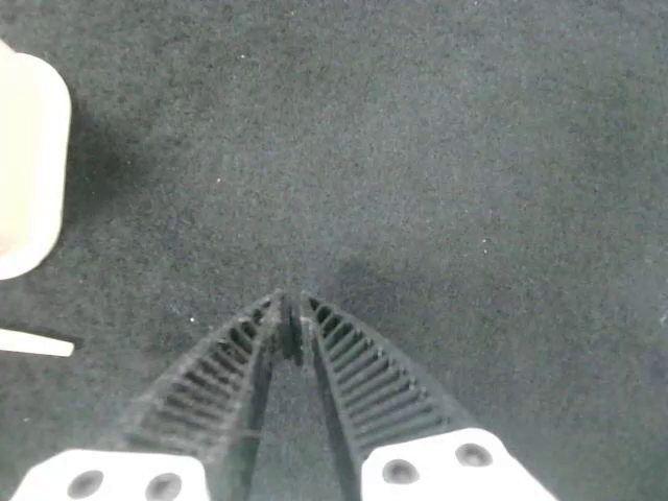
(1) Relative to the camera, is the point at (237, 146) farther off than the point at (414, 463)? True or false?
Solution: true
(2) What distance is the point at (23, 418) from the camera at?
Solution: 0.138m
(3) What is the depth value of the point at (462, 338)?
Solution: 0.146m
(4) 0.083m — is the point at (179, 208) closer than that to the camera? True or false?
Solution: false
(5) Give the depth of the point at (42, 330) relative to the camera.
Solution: 0.141m
